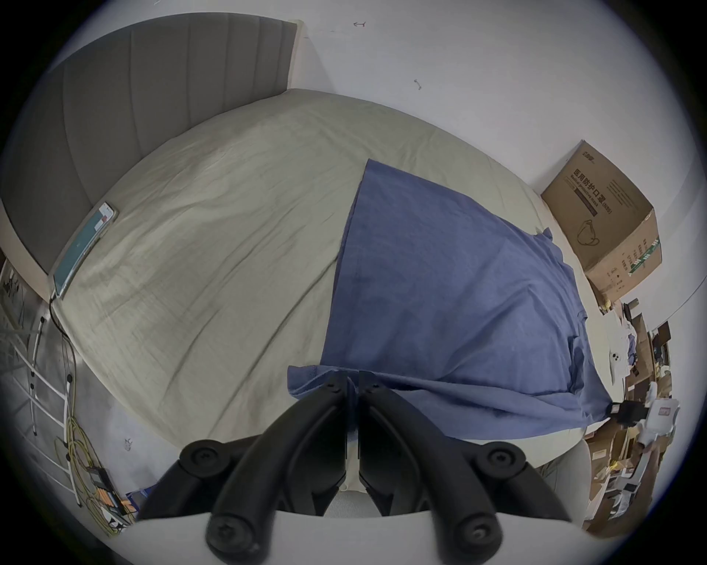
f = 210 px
depth at the surface at (321,158) (centimeters):
31.6
the surface at (438,356) depth (centimeters):
18.8
the surface at (285,373) range from camera (centimeters):
14.9
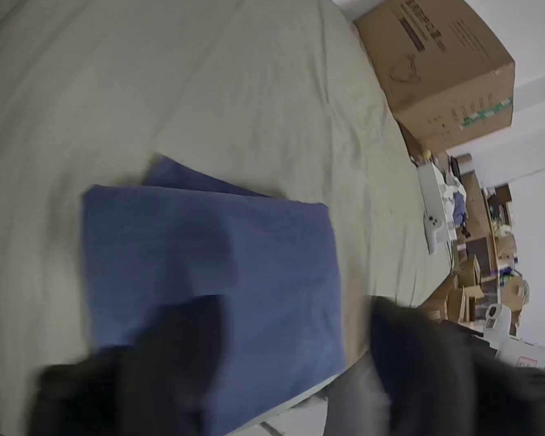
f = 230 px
depth at the surface at (210,233) (centimeters):
14.4
the surface at (408,72) depth (centimeters):
61.6
the surface at (417,272) range from camera (centimeters):
50.3
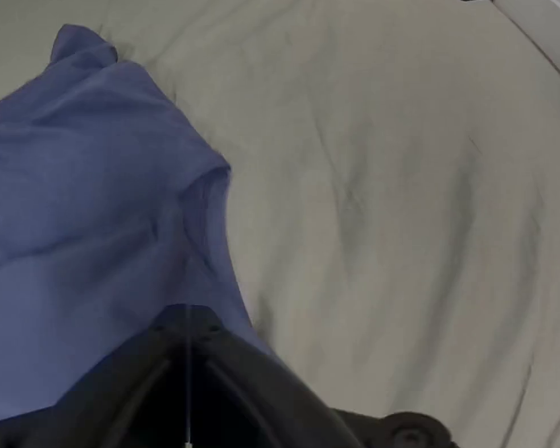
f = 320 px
depth at the surface at (414,150) (centimeters):
24.1
the surface at (44,53) depth (centimeters):
30.7
the surface at (167,132) range from camera (centimeters):
24.0
